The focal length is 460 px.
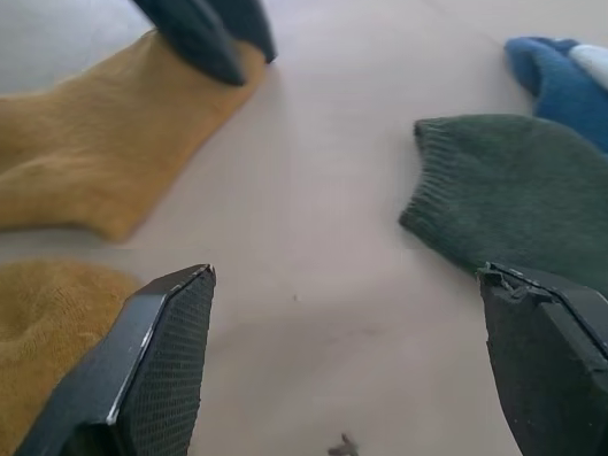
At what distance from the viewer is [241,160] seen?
200 millimetres

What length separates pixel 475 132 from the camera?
0.657ft

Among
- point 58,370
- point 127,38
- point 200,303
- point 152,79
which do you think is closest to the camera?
point 200,303

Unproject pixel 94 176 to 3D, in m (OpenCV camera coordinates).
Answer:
(-0.080, -0.020, 0.173)

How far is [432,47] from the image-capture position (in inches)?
10.90

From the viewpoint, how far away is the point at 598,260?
0.528ft

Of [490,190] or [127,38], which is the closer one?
[490,190]

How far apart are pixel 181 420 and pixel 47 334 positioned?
0.066m

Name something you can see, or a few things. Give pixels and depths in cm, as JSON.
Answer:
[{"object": "green sock", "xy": [530, 207], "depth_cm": 17.6}]

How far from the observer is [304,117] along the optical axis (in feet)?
0.727

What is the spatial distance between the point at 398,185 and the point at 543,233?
6.0cm

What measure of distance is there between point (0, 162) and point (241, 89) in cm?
10.9

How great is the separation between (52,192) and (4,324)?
58mm

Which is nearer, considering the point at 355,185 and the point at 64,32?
the point at 355,185

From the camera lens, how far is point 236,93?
22.0 centimetres

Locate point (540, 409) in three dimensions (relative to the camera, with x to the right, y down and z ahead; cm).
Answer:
(3.8, 3.0, 7.3)

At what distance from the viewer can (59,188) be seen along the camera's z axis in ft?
0.554

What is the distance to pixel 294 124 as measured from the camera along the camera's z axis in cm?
21.7
